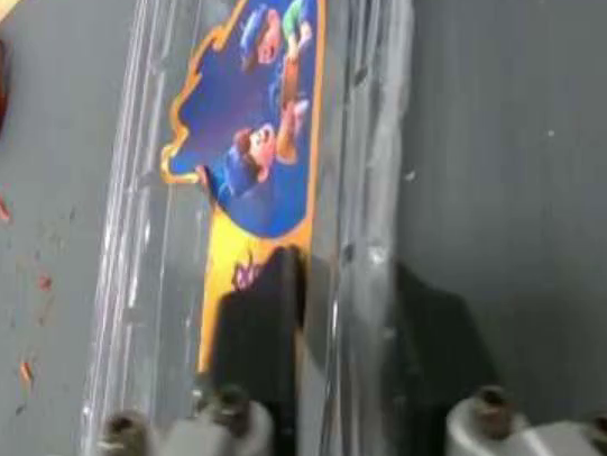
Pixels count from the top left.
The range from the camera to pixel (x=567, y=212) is 4.8 in.
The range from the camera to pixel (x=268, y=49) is 6.4 in.
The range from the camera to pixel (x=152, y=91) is 8.7 in.
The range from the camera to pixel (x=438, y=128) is 5.9 in.
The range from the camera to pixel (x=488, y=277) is 5.1 in.
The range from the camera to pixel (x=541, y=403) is 4.5 in.
